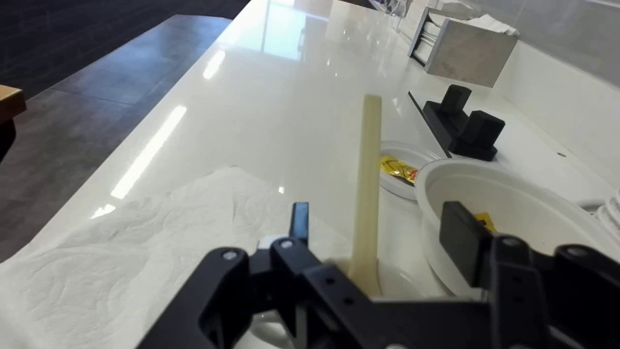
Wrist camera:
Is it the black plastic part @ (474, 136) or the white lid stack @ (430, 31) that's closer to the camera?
the black plastic part
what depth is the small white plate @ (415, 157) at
38.4 cm
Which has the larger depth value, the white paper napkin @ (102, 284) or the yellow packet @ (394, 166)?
the yellow packet
